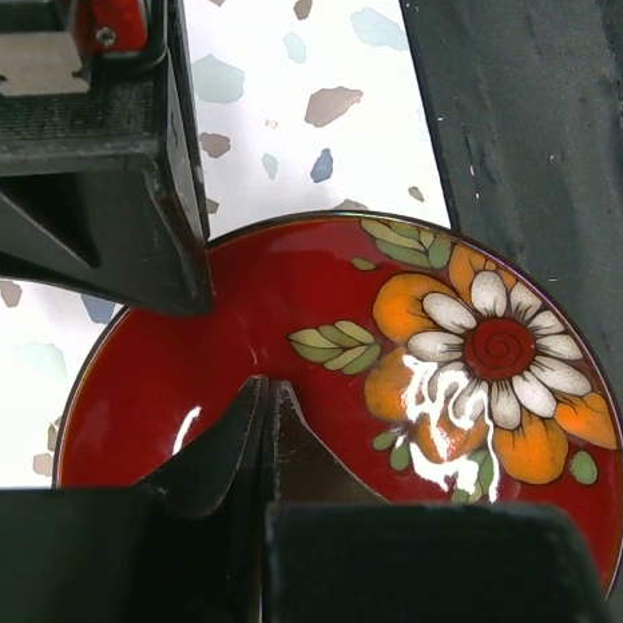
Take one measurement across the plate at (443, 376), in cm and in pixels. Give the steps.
Actual size: about 13.9 cm
Opposite edges: (108, 328), (621, 425)
Size in the image = sqrt((621 - 108)^2 + (425 - 328)^2) = 522 px
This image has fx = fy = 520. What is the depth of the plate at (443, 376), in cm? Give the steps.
Distance from the camera = focal length * actual size / size in the image = 520 * 13.9 / 522 = 13.8 cm
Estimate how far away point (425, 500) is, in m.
0.150
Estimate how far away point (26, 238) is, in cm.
9.6
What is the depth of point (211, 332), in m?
0.143
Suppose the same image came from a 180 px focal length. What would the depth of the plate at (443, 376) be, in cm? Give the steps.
Distance from the camera = focal length * actual size / size in the image = 180 * 13.9 / 522 = 4.8 cm
